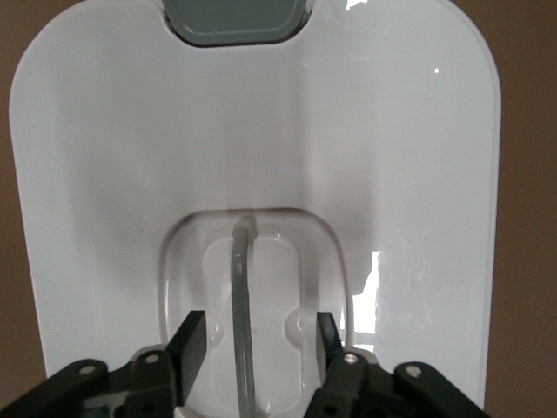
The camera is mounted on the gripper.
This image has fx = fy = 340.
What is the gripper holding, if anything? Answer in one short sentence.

The gripper is open and isn't holding anything.

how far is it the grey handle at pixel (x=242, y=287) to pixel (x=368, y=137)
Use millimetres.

92

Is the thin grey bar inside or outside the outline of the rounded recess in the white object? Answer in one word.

Inside

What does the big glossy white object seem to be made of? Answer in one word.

Plastic

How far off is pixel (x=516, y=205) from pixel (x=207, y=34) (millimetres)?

160

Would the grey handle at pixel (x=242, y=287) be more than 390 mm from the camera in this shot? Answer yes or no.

no

